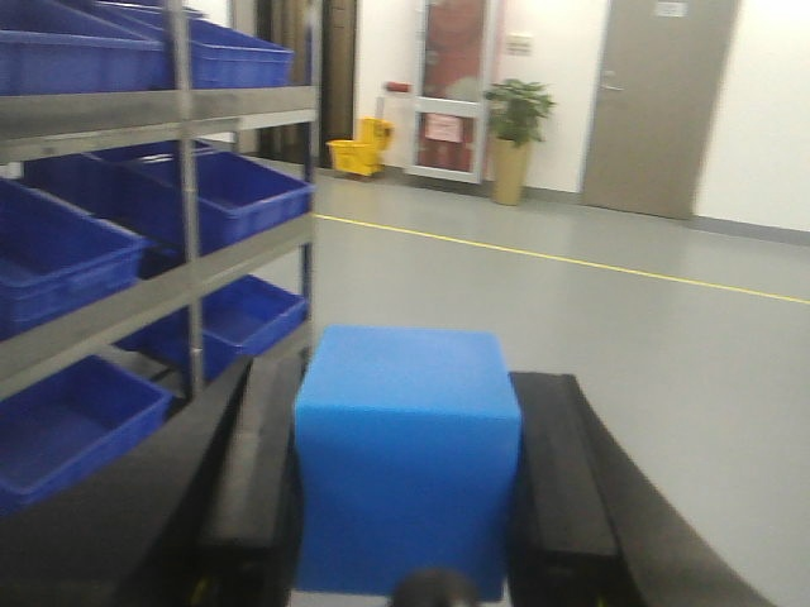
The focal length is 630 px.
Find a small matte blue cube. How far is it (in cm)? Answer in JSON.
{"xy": [409, 414], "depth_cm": 9.4}
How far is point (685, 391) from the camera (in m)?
2.409
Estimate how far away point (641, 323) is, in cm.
303.9
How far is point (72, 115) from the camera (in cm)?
115.9
